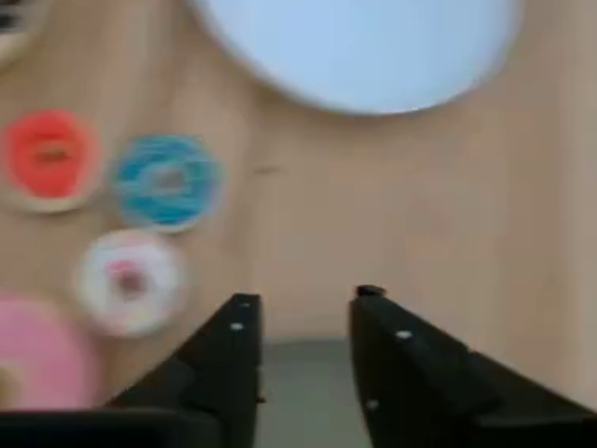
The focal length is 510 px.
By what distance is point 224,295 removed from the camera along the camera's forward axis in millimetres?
245

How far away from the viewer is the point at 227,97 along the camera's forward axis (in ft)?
0.88

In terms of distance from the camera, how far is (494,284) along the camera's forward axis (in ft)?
0.94

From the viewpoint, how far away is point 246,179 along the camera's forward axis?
0.26 meters

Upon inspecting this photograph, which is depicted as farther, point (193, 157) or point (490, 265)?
point (490, 265)

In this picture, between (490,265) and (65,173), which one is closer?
(65,173)

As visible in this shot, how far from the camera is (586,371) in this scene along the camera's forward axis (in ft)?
0.96

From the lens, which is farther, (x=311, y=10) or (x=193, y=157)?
(x=311, y=10)

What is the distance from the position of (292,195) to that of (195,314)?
0.08 m

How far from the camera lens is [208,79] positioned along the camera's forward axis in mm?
267

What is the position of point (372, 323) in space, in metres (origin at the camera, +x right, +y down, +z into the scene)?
(0.012, 0.017, 0.089)

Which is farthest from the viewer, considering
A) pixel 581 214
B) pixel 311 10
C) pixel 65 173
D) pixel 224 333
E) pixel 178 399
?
pixel 581 214

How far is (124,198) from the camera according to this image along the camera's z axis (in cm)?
22.4

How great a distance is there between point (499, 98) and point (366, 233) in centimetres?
12.4

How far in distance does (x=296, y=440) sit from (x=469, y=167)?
17.6cm

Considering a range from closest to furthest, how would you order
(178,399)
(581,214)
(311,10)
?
(178,399) → (311,10) → (581,214)

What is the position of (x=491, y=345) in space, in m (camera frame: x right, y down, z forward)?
(0.101, 0.064, 0.280)

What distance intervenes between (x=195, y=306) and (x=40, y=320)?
6.8 cm

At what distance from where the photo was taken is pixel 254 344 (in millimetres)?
83

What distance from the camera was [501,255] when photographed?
0.962 feet

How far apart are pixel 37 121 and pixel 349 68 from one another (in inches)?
6.27

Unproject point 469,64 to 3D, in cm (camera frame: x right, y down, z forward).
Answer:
(9.4, -8.9, 29.2)

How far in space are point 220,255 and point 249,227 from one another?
2.0 centimetres
